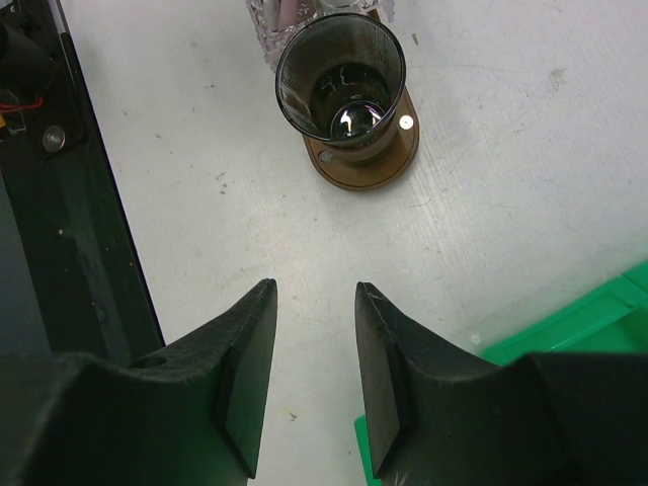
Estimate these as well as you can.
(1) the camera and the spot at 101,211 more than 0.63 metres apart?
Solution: no
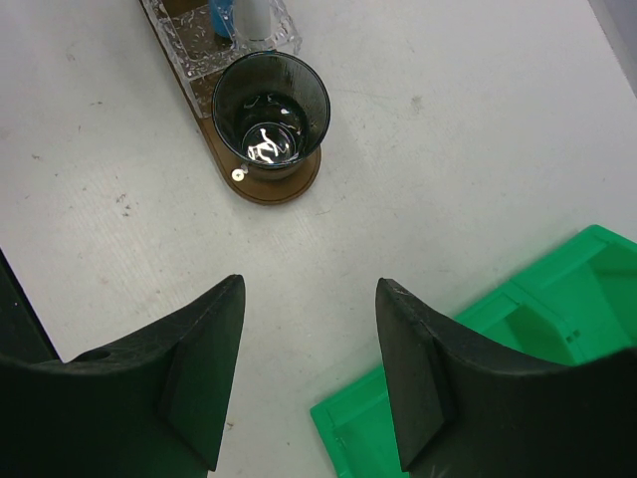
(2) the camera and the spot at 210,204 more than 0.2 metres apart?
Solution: yes
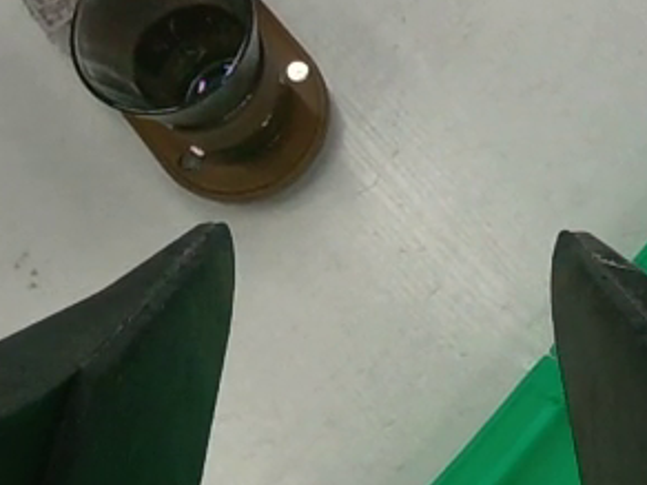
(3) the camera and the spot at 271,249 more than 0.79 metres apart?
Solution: no
